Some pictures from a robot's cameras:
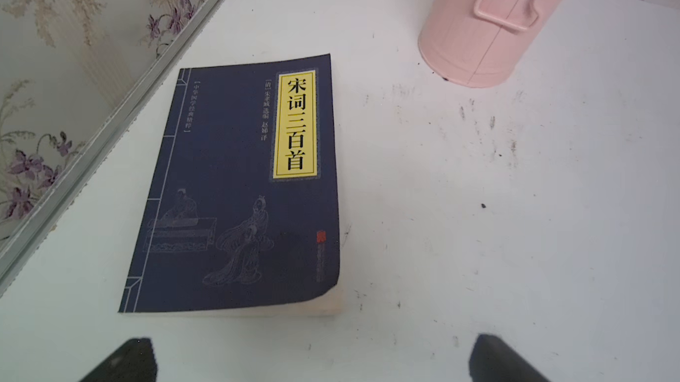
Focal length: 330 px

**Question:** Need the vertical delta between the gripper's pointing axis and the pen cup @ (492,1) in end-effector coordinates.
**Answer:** 7.9 centimeters up

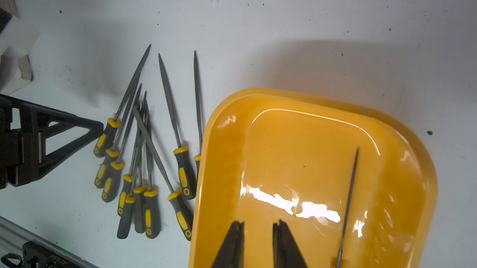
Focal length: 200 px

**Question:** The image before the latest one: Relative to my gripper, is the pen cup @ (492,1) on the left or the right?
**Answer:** right

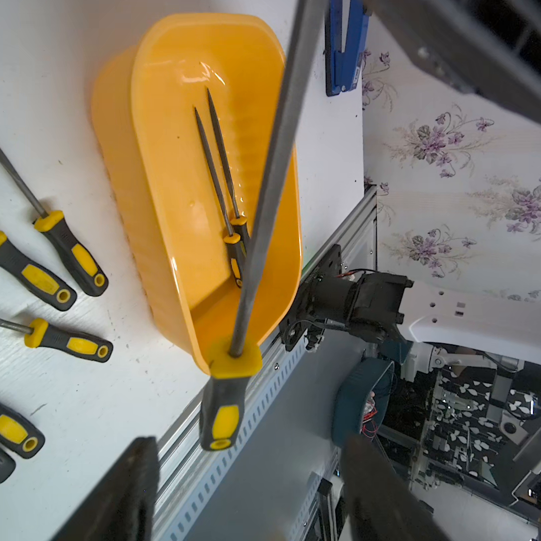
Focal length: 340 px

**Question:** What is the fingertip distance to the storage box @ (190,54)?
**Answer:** 27.6 centimeters

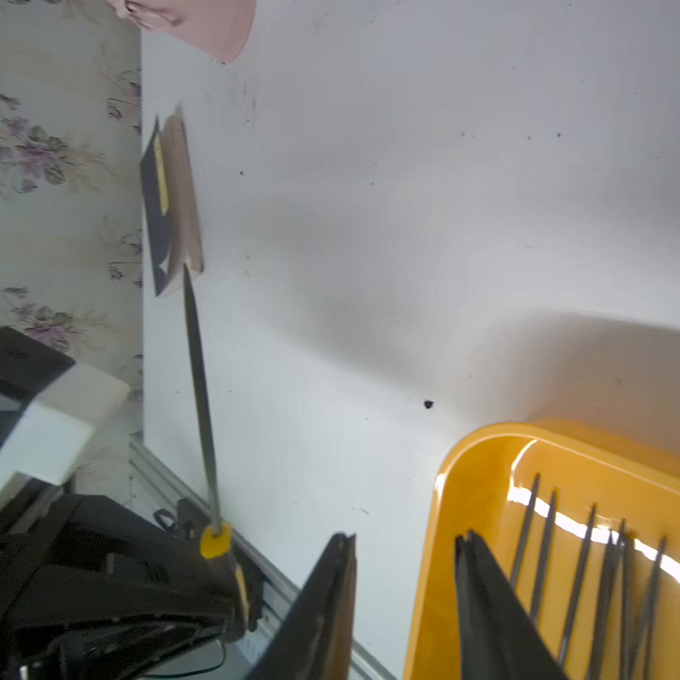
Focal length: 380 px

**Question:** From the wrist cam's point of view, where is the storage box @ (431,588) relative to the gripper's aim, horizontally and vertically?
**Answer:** 1.8 centimeters to the right, 12.3 centimeters down

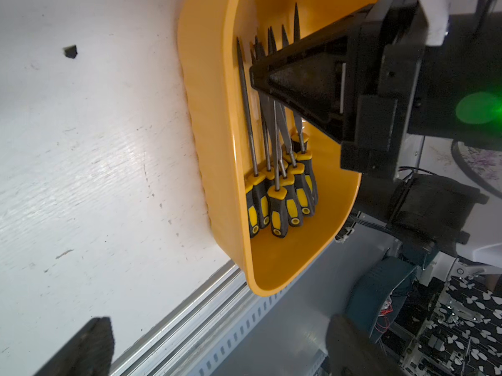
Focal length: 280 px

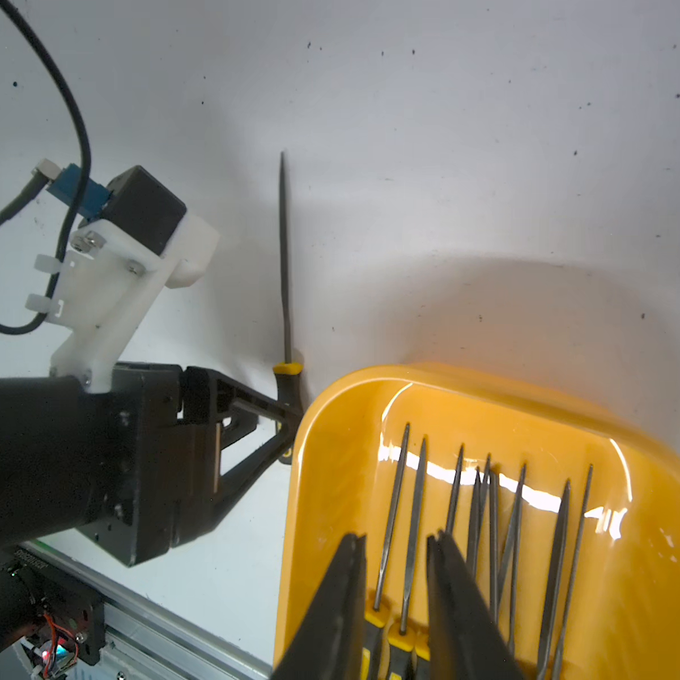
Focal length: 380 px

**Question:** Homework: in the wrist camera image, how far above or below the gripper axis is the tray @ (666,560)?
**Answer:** 5.5 centimeters down

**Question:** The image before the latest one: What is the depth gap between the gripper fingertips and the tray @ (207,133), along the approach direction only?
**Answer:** 11.4 centimeters

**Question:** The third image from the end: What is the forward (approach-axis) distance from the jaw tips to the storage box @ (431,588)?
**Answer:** 7.0 centimeters

